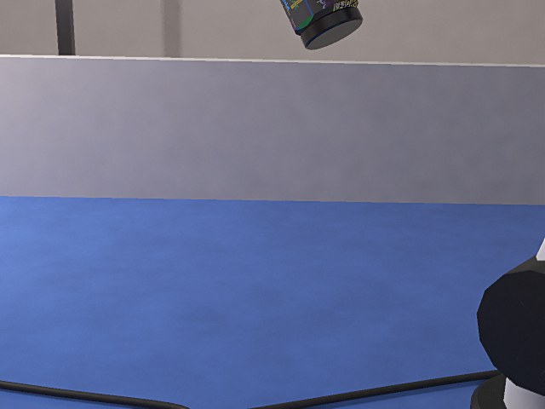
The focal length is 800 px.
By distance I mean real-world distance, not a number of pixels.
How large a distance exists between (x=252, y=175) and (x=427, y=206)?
0.229 metres

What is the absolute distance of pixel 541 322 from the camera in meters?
0.467

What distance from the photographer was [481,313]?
493 mm

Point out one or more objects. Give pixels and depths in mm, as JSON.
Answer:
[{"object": "jar", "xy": [323, 20], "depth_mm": 784}]

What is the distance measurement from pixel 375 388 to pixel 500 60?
218.7 centimetres

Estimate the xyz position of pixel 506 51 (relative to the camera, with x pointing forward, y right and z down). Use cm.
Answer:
(257.7, 75.7, -49.5)

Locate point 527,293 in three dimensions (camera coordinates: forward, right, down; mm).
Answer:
(469, 150, 52)

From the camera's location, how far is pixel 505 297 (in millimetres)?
480

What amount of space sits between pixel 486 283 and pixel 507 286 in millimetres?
332

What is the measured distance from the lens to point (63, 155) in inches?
40.05

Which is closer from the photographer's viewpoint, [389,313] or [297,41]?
[389,313]

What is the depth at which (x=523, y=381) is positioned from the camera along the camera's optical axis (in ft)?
1.589

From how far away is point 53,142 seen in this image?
101.2 centimetres

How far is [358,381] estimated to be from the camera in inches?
24.29

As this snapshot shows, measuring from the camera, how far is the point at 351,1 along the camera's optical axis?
2.600 ft

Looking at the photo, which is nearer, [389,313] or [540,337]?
[540,337]

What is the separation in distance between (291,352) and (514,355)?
22.0 centimetres

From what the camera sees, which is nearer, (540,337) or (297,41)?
(540,337)
